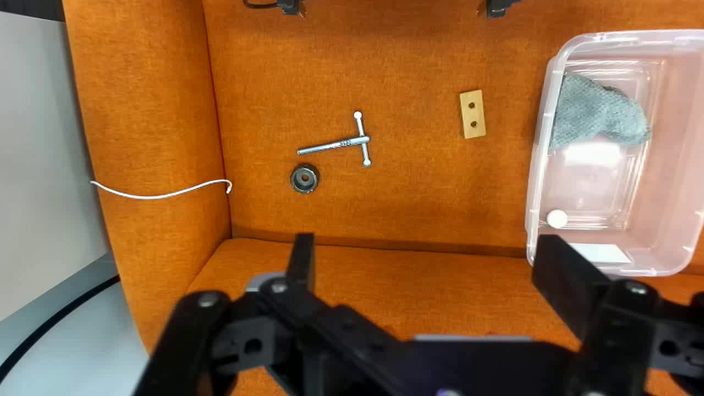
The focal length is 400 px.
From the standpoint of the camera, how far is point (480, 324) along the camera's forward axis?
2.293ft

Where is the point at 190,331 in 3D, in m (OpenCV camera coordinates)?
(-0.038, 0.031, 0.095)

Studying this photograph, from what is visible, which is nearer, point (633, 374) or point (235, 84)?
point (633, 374)

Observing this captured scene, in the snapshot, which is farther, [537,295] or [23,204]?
[537,295]

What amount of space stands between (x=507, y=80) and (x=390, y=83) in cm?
22.0

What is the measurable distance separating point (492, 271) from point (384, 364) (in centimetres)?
80.9

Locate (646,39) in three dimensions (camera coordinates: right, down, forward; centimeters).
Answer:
(43.9, -23.9, 60.2)

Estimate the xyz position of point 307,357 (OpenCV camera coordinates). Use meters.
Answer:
(-0.010, 0.037, 0.096)

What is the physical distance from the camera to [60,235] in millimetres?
716

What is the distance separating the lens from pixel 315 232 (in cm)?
91.2

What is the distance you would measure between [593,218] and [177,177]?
2.762 feet

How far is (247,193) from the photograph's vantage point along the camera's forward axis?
35.34 inches

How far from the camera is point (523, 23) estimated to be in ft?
2.40

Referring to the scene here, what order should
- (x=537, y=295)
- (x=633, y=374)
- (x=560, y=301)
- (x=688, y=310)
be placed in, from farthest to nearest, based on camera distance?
(x=537, y=295), (x=560, y=301), (x=688, y=310), (x=633, y=374)

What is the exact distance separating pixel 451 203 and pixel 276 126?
1.327 feet

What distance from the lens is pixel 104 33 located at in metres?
0.67

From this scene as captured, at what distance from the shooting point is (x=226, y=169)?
884 millimetres

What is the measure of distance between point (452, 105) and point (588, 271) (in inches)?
27.84

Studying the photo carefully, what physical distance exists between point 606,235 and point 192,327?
91.5 cm

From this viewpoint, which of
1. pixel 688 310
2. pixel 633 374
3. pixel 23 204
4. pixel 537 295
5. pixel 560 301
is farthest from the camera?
pixel 537 295

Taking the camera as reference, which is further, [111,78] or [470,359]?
[111,78]

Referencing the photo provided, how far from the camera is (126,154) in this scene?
2.446 feet

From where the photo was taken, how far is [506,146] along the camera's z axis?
2.650 ft
